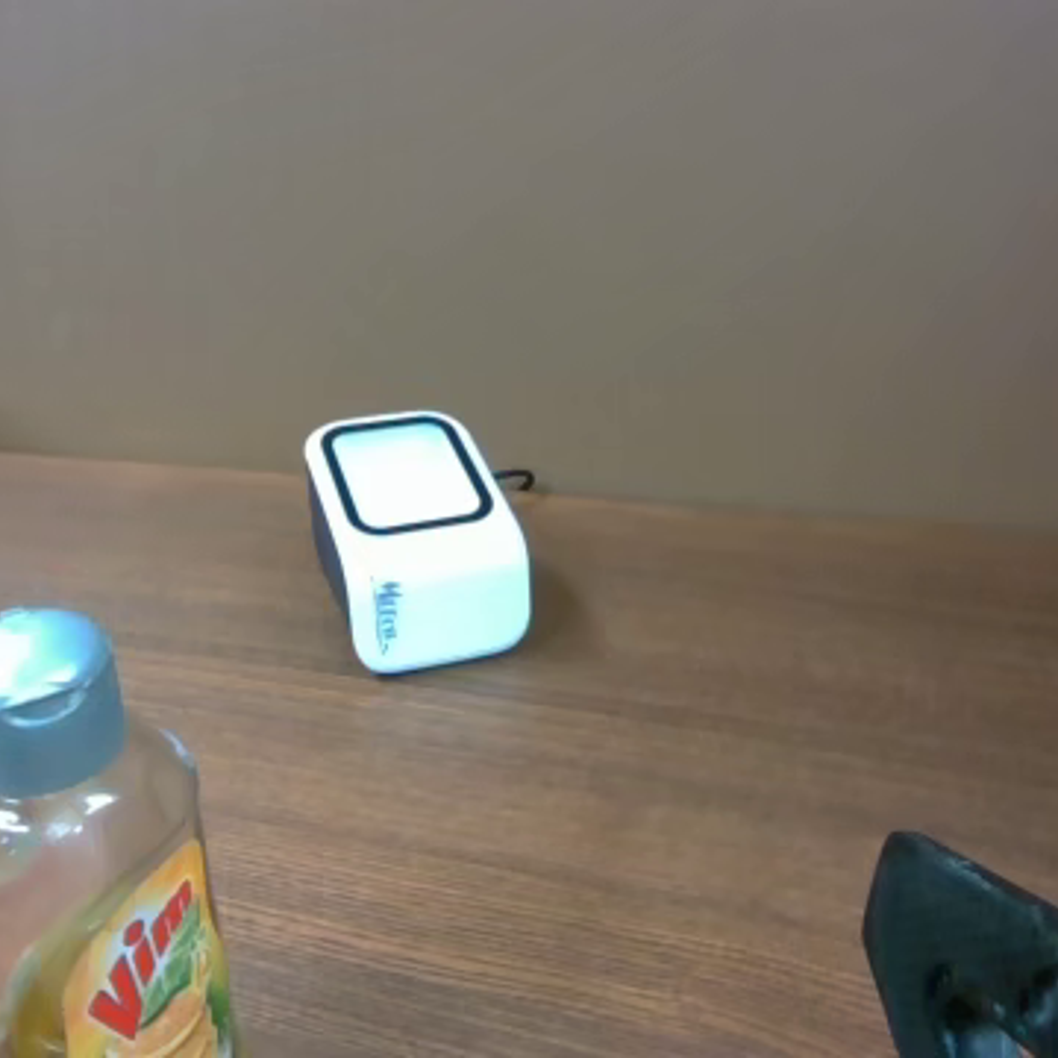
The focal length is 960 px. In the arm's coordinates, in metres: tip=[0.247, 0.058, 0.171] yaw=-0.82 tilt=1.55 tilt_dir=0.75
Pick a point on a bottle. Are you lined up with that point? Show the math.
Bottle: at (86, 965)
Where the gripper would land if it went straight down: below the image
Error right in the image ≈ -0.067 m
Error up in the image ≈ 0.064 m
Image right, in the arm's axes = (cos(yaw), sin(yaw)) = (cos(-0.82), sin(-0.82)) = (0.682, -0.731)
Image up, in the arm's axes = (-sin(yaw), cos(yaw)) = (0.731, 0.682)
Move = error right * image right + error up * image up = -0.067 * (0.682, -0.731) + 0.064 * (0.731, 0.682) = (0.001, 0.093) m
Target = tip + move = (0.247, 0.058) + (0.001, 0.093) = (0.248, 0.151) m
Distance to move = sqrt(0.001^2 + 0.093^2) = 0.093 m
Lined up (within 0.02 m)? 0.093 >= 0.02, so no
